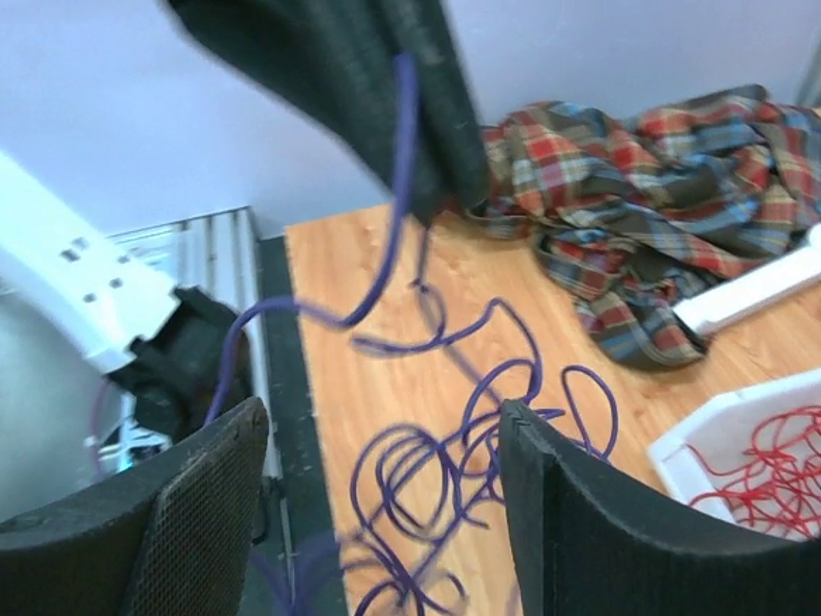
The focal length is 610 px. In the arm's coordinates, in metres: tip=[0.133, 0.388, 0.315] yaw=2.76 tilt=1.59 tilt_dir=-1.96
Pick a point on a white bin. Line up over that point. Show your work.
White bin: at (790, 396)
Where the gripper would land: below the picture
Gap right in the picture ≈ 0.252 m
Gap up in the picture ≈ 0.157 m
Picture right, in the arm's axes = (cos(yaw), sin(yaw)) = (cos(2.76), sin(2.76)) = (-0.928, 0.372)
Picture up, in the arm's axes = (-sin(yaw), cos(yaw)) = (-0.372, -0.928)
Move = gap right × picture right + gap up × picture up = 0.252 × (-0.928, 0.372) + 0.157 × (-0.372, -0.928) = (-0.292, -0.052) m
New position = tip + move = (0.133, 0.388) + (-0.292, -0.052) = (-0.159, 0.336) m
Length of the move = √((-0.292)² + (-0.052)²) = 0.297 m
Already lined up (within 0.02 m)? 0.297 ≥ 0.02, so no
